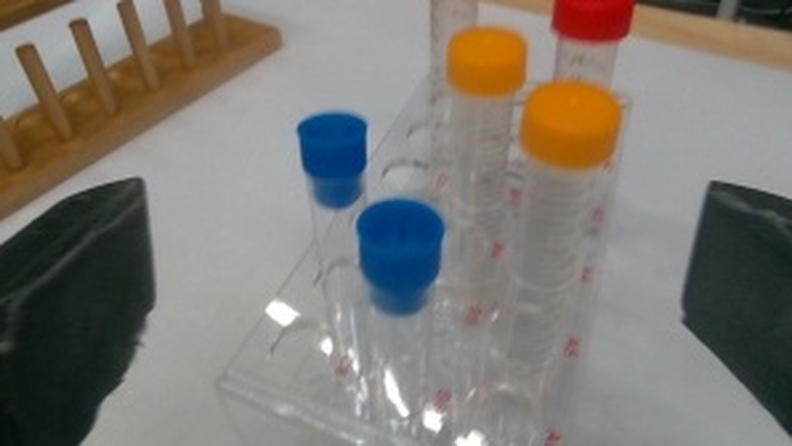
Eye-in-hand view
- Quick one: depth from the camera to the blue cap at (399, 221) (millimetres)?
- The blue cap at (399, 221) sits about 110 mm away.
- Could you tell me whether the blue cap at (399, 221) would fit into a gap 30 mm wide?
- yes
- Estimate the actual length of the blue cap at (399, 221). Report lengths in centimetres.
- I'd guess 2.1 cm.
